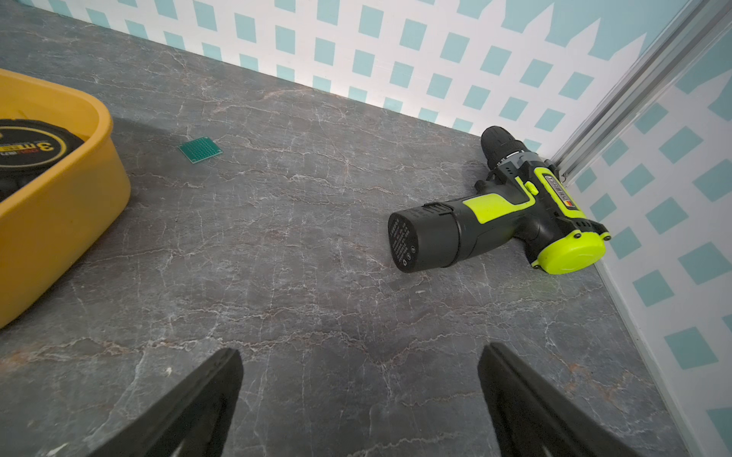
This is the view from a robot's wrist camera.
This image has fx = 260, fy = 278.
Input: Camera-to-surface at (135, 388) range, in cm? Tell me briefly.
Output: Roughly 14 cm from the viewpoint.
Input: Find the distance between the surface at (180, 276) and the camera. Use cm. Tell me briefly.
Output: Depth: 18 cm.
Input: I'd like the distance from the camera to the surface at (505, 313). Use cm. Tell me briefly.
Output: Maybe 22 cm.
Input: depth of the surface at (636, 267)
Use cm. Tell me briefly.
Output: About 31 cm.
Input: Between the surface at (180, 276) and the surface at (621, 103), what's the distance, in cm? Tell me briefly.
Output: Roughly 57 cm in a straight line.
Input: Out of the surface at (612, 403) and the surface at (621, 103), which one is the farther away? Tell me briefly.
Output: The surface at (621, 103) is further away.
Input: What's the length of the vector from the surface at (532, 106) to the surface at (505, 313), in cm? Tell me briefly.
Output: About 34 cm apart.
